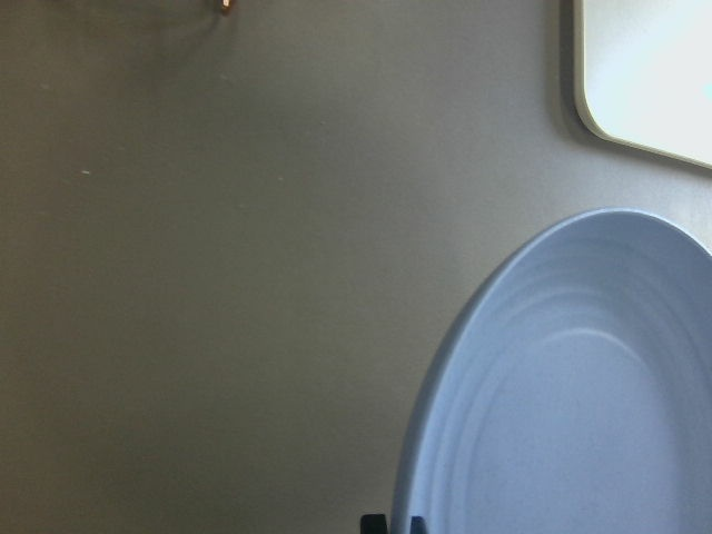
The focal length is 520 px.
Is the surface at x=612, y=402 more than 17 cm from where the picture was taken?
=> yes
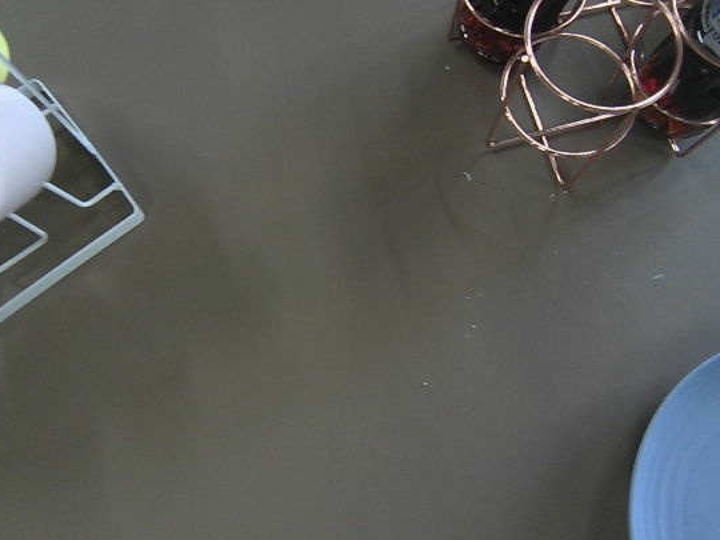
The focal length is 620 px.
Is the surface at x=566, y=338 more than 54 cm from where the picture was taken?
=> no
